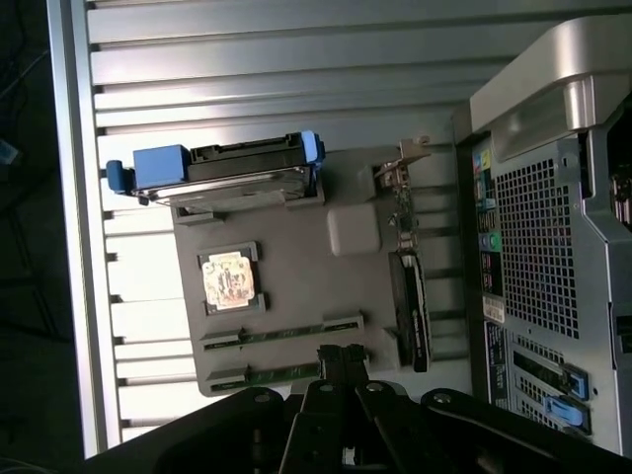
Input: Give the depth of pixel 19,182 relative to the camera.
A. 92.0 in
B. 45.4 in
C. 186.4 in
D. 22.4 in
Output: B
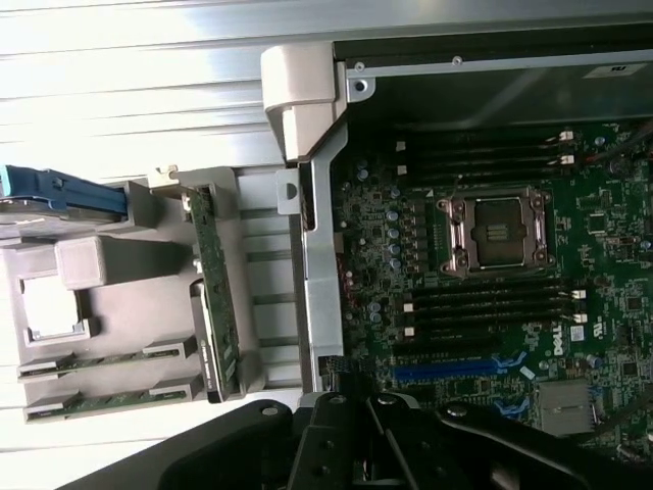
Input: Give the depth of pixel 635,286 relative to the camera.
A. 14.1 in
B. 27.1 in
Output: A
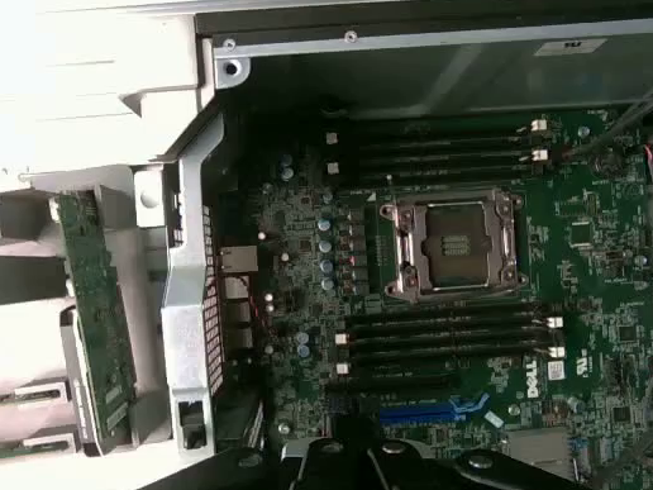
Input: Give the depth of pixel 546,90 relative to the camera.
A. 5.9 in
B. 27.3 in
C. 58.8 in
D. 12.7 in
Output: D
